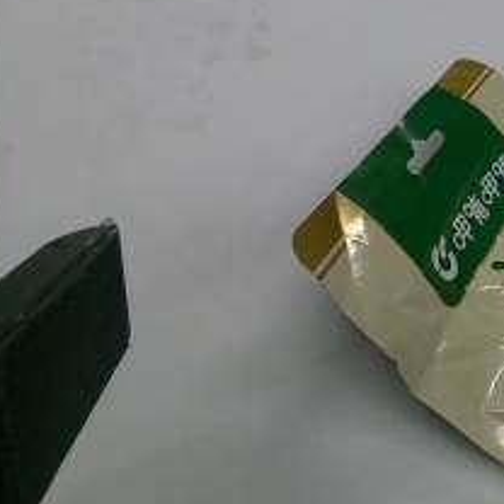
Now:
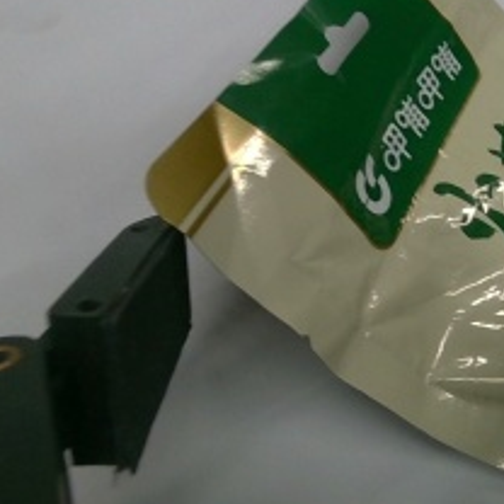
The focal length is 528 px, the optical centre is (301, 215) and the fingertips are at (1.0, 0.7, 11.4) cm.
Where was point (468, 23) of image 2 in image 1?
out of view
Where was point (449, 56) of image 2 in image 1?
out of view
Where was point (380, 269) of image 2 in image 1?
[449, 321]
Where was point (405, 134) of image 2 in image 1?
[470, 222]
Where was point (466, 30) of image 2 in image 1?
out of view
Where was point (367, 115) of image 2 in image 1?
[441, 205]
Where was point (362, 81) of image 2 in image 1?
[438, 180]
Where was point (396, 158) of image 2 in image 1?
[462, 239]
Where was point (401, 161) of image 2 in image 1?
[466, 242]
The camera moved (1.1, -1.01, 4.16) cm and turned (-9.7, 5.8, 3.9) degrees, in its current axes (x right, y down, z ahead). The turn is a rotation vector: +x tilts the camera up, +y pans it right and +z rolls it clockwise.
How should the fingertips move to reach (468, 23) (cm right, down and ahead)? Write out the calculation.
Same point in image 1: out of view, so can't triangulate
Depth ≈ 15.4 cm
Right of the camera = (x − centre x) × depth ÷ focal length = (468 − 301) × 15.4 ÷ 528 = 4.9 cm
Down from the camera = (y − centre y) × depth ÷ focal length = (23 − 215) × 15.4 ÷ 528 = -5.6 cm
Offset = (right, down, depth) − fingertips = (4.9, -5.6, 15.4) − (1.0, 0.7, 11.4) = (3.9, -6.3, 4.0) cm
Between the fingers? no
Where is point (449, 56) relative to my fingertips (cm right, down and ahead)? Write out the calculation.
Same point in image 1: out of view, so can't triangulate
Depth ≈ 14.2 cm
Right of the camera = (x − centre x) × depth ÷ focal length = (449 − 301) × 14.2 ÷ 528 = 4.0 cm
Down from the camera = (y − centre y) × depth ÷ focal length = (56 − 215) × 14.2 ÷ 528 = -4.3 cm
Offset = (right, down, depth) − fingertips = (4.0, -4.3, 14.2) − (1.0, 0.7, 11.4) = (3.0, -5.0, 2.8) cm
Between the fingers? no
